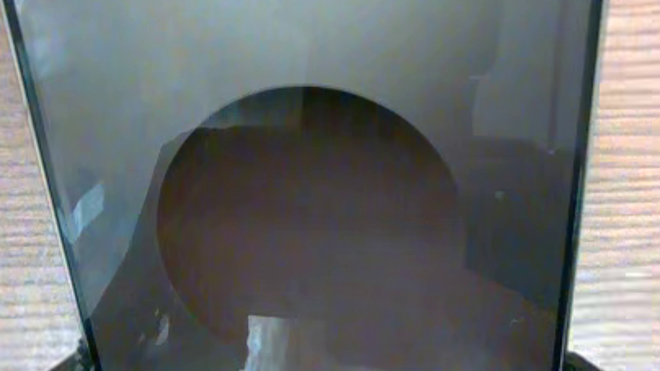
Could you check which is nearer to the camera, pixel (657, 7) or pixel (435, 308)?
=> Should be pixel (435, 308).
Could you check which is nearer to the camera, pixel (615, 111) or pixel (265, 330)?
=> Should be pixel (265, 330).
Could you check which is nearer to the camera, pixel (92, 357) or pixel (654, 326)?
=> Should be pixel (92, 357).
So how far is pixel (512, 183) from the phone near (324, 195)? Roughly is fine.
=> 3 cm
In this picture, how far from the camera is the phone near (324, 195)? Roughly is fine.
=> That's 8 cm.
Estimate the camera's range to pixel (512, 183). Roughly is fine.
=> I'd say 8 cm.
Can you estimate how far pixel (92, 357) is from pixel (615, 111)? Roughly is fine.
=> It's about 14 cm.
